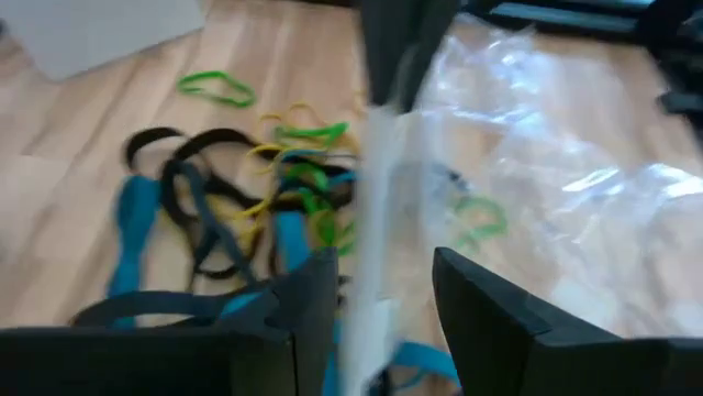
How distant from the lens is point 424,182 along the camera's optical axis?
0.309m

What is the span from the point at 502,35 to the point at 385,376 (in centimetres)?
40.1

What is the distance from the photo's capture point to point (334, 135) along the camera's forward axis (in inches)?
12.72

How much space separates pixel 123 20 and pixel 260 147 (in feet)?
0.616

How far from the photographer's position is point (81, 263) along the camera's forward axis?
0.247 metres

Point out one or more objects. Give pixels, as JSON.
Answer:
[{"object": "crumpled clear plastic bag", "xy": [527, 187]}]

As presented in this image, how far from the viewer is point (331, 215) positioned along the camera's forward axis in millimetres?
269

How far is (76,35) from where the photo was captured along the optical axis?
315 millimetres

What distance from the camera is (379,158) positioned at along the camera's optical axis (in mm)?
107

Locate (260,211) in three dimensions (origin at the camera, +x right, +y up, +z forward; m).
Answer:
(-0.070, -0.008, 0.264)

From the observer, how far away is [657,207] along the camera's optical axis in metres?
0.318

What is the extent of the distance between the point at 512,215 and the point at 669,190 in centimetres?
16.5

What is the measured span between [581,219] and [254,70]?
34.0cm

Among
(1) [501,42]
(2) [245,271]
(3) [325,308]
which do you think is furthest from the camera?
(1) [501,42]

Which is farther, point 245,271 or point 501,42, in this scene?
point 501,42

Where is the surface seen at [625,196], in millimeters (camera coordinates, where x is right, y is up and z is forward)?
(248, 4, 322)

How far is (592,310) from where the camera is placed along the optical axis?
10.38 inches

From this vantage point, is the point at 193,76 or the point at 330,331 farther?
the point at 193,76
